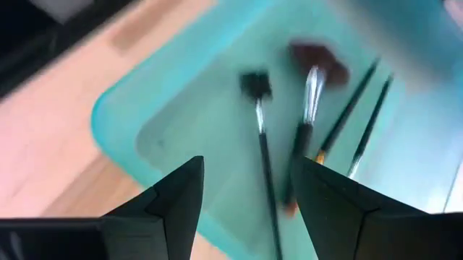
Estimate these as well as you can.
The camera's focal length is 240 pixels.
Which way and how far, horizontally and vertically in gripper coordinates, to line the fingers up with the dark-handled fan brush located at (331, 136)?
right 78mm, down 24mm
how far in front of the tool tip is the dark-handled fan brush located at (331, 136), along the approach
98mm
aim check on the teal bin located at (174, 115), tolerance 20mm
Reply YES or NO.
NO
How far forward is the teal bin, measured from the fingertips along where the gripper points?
65mm
